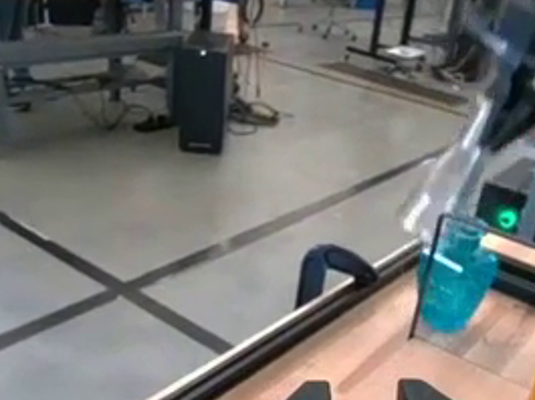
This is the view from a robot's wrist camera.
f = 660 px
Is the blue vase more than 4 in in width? No.
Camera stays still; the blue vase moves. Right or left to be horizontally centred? Left.
